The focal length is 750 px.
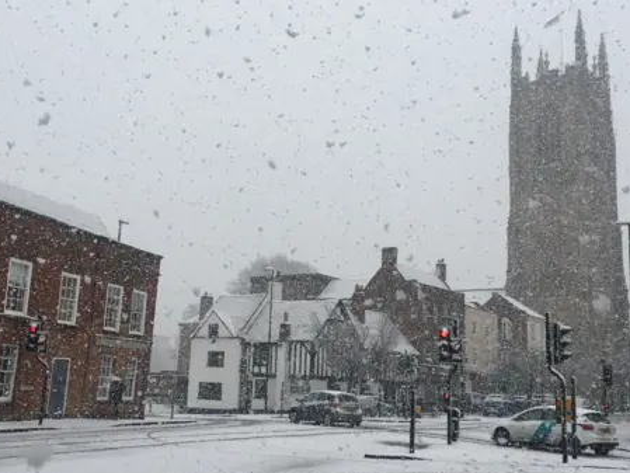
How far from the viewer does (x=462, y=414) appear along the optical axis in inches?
2016

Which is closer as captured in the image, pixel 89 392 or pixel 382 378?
pixel 89 392

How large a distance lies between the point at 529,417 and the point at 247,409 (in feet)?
88.5

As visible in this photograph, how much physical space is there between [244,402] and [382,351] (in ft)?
34.7

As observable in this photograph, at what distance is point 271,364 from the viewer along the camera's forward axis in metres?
52.2

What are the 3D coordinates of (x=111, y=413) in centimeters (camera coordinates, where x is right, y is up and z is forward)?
(-953, -828, 3489)

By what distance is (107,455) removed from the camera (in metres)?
16.2

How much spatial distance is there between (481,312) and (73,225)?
1926 inches

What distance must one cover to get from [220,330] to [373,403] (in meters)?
12.8

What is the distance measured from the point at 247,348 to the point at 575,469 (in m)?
37.4

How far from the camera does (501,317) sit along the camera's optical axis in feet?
263

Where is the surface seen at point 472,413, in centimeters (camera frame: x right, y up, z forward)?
(1238, -1394, 5948)

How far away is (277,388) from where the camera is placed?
171 feet

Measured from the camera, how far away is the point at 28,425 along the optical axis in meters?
26.0

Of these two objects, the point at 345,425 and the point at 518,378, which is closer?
the point at 345,425

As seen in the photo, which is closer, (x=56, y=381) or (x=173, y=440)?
(x=173, y=440)

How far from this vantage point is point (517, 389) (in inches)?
2794

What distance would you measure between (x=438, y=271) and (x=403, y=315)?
35.1 ft

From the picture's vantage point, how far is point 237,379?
52.3 m

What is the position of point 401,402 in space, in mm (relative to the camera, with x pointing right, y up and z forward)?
(6229, -11882, 53984)

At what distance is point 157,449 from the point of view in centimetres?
1820

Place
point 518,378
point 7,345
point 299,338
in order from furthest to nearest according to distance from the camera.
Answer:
point 518,378 → point 299,338 → point 7,345

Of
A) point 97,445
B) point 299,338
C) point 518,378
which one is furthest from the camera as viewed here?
point 518,378
